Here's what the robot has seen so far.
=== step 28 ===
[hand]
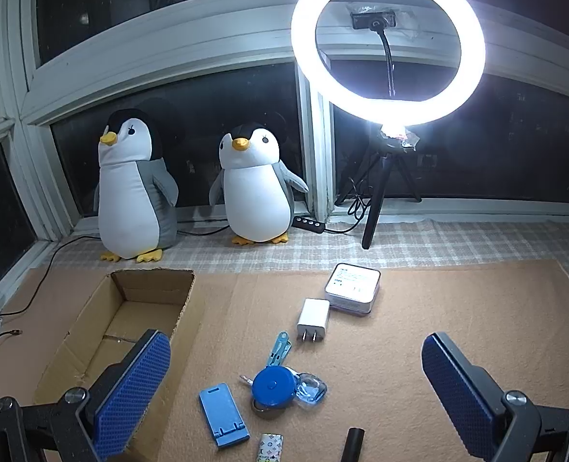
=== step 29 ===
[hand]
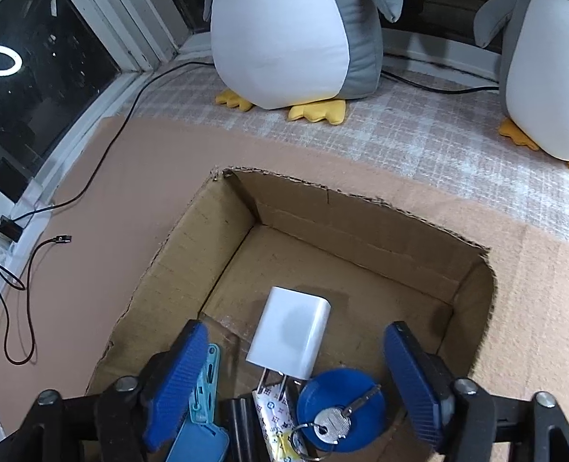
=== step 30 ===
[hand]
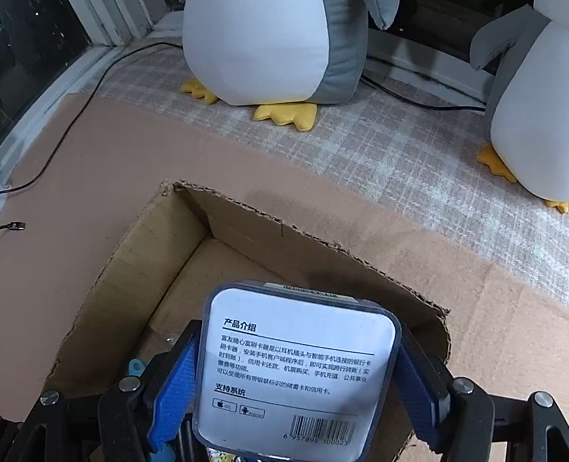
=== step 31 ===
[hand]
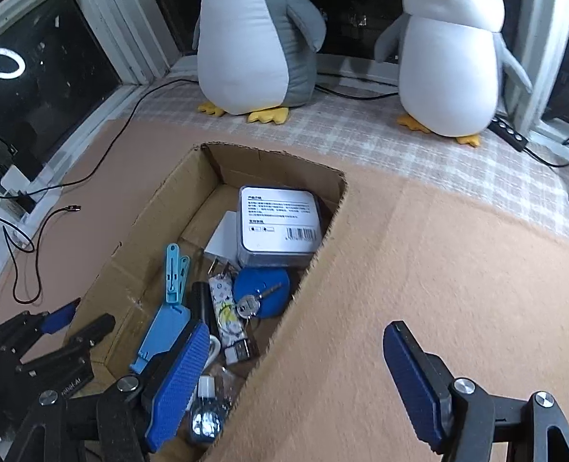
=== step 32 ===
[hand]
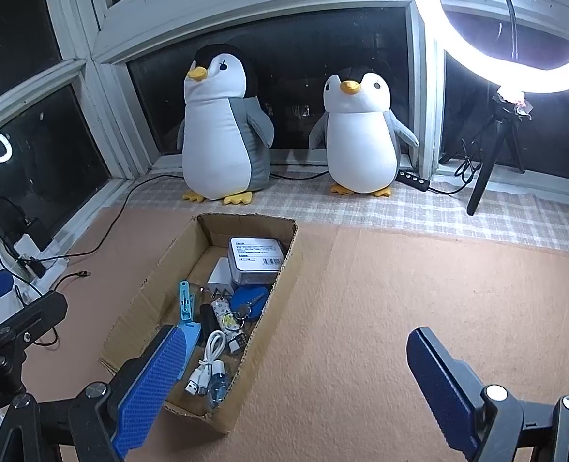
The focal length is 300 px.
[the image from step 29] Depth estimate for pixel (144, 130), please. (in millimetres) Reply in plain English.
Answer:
The camera is separated from pixel (144, 130) by 359 millimeters.
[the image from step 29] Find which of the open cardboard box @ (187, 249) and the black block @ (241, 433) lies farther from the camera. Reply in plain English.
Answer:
Of the two, the open cardboard box @ (187, 249) and the black block @ (241, 433), the farther is the open cardboard box.
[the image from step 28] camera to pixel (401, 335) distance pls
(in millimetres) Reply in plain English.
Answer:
Along the camera's viewing axis, pixel (401, 335) is 346 millimeters out.
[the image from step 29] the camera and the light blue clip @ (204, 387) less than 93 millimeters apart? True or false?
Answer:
False
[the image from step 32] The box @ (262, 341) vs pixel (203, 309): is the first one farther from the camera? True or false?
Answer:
False
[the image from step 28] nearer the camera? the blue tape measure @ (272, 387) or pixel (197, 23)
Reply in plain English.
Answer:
Of pixel (197, 23) and the blue tape measure @ (272, 387), the one nearer the lens is the blue tape measure @ (272, 387).
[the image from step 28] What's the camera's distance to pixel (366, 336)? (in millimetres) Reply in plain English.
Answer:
The distance from the camera to pixel (366, 336) is 353 millimeters.
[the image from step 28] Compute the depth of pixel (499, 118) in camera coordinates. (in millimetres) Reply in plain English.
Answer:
Seen from the camera, pixel (499, 118) lies at a depth of 474 millimeters.
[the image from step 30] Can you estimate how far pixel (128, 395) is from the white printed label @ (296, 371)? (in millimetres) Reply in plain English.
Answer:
The distance of the white printed label @ (296, 371) from pixel (128, 395) is about 51 millimeters.
